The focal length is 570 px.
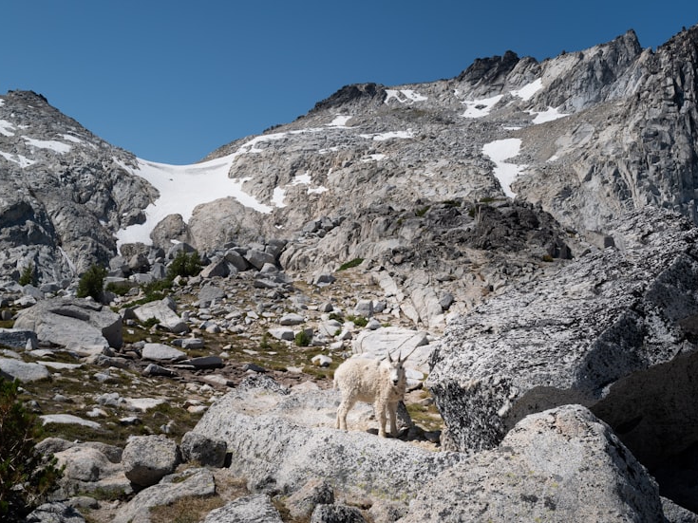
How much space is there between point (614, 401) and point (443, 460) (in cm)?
226

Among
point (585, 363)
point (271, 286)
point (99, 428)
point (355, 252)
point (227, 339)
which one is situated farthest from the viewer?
point (355, 252)

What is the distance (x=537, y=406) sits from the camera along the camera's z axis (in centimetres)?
670

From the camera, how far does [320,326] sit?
27508 mm

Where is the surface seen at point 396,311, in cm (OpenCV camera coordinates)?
(250, 263, 2973)

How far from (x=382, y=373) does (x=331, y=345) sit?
50.2 feet

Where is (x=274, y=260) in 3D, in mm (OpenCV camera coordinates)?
(-5479, -68, 43178)

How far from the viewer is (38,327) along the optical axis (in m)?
20.9

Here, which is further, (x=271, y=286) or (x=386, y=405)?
(x=271, y=286)

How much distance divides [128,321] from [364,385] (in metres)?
20.0

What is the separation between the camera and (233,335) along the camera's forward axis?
88.0 feet

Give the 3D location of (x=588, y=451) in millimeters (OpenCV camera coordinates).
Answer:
(2139, 1698, 4982)

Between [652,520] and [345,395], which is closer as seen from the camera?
[652,520]

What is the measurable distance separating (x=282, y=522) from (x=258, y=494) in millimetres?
1293

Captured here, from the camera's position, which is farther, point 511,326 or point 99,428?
point 99,428

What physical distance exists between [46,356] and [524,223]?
2988 centimetres

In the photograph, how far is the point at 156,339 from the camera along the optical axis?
24.2 meters

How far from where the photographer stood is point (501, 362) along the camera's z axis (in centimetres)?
723

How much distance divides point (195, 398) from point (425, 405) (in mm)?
6463

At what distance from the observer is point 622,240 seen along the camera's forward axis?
8923 mm

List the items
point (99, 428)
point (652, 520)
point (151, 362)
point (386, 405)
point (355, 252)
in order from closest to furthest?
1. point (652, 520)
2. point (386, 405)
3. point (99, 428)
4. point (151, 362)
5. point (355, 252)

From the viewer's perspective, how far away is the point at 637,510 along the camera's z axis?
15.6ft

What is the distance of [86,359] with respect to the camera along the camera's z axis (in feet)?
62.0
